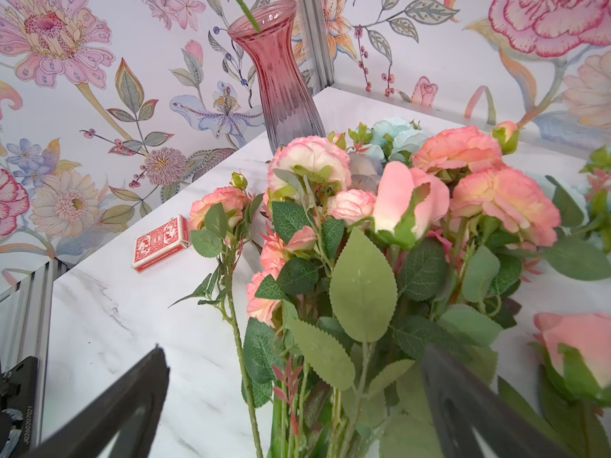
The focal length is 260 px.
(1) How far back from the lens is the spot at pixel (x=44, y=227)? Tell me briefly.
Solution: Somewhere near 476 millimetres.
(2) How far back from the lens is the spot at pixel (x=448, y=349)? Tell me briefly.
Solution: Somewhere near 180 millimetres.
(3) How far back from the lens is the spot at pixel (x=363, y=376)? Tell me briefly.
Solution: Somewhere near 164 millimetres.
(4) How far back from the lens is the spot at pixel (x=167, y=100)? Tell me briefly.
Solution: Somewhere near 500 millimetres.
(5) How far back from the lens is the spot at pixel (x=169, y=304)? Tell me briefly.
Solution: Somewhere near 367 millimetres.
